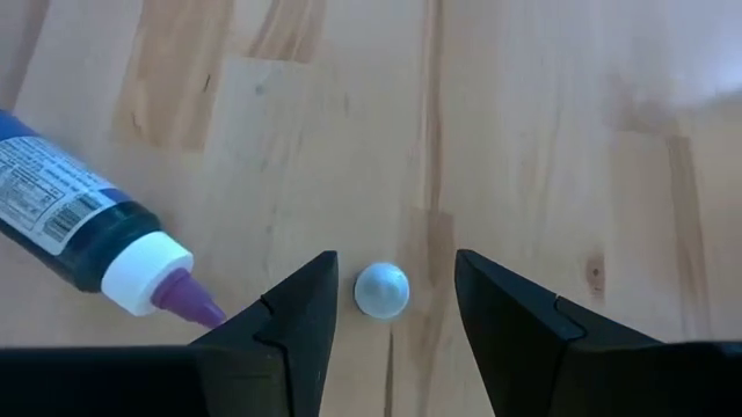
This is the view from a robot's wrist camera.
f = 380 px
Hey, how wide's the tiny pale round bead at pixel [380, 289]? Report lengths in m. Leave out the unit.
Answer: 0.022
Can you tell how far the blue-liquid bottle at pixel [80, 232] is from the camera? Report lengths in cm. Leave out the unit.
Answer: 12.2
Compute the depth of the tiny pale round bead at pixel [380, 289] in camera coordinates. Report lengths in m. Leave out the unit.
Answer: 0.146
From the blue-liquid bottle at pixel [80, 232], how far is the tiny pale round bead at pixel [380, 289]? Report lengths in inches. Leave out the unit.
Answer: 4.1
